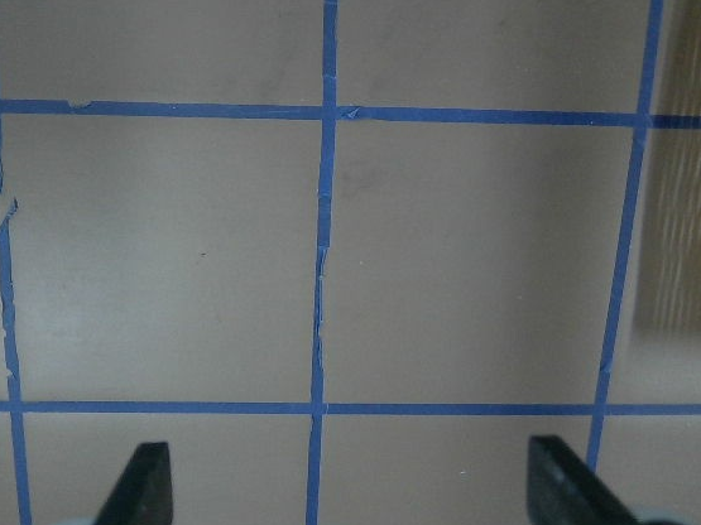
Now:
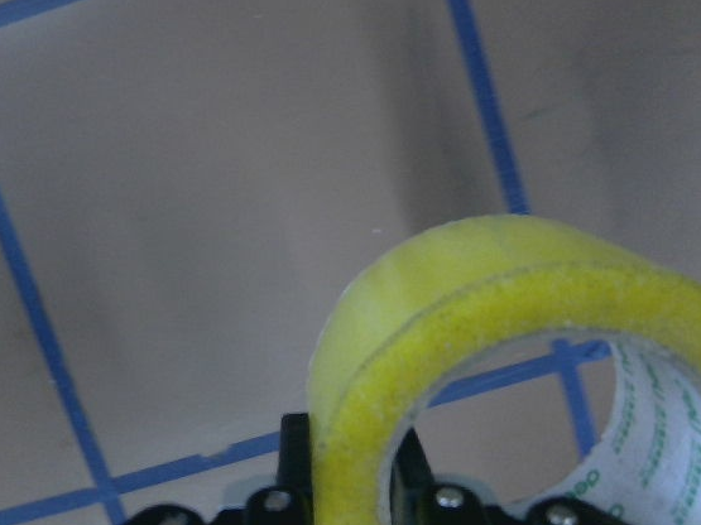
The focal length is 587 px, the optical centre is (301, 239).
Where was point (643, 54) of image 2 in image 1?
out of view
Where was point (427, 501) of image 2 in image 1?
on the gripper
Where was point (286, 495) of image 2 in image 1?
on the gripper
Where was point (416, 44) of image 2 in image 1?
out of view
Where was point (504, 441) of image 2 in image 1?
[249, 159]
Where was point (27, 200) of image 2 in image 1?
out of view
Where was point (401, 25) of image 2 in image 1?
out of view
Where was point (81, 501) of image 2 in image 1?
out of view
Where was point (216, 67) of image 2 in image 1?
out of view
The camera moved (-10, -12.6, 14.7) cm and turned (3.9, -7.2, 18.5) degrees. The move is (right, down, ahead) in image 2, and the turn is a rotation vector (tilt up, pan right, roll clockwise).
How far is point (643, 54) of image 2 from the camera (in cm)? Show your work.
Match in image 1: out of view, so can't triangulate
Depth ≈ 26.8 cm
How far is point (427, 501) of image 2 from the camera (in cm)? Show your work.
Match in image 1: it moves with the camera, so can't triangulate
Depth ≈ 11.2 cm
